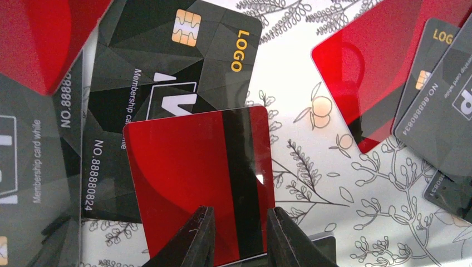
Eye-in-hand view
Relative to the gripper in the camera image, which side does the red credit card at pixel (363, 58) leave unoccupied, left or right? left
To separate the black credit card at pixel (177, 45) from the red credit card at pixel (363, 58) by inserting the gripper between them, on which side of the red credit card at pixel (363, 58) does it enter in the image, right or left? left
